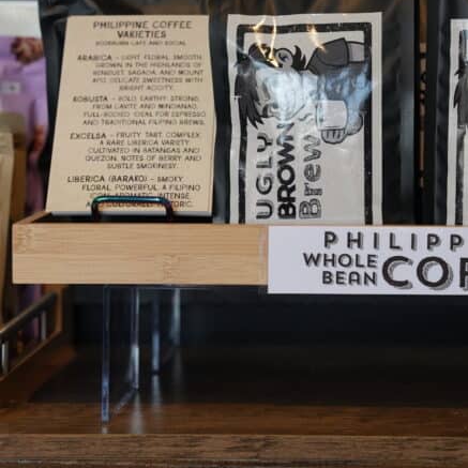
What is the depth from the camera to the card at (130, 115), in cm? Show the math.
Opposite edges: (130, 15), (130, 215)
Real size across the view: about 13.5 cm
Size in the image = 215 - 15 = 200 px
Focal length: about 1740 px
Depth = focal length * real size / size in the image = 1740 * 13.5 / 200 = 117.5 cm
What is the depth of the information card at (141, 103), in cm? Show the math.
Opposite edges: (129, 15), (129, 215)
Real size across the view: about 13.5 cm
Size in the image = 215 - 15 = 200 px
Depth = focal length * real size / size in the image = 1740 * 13.5 / 200 = 117.5 cm
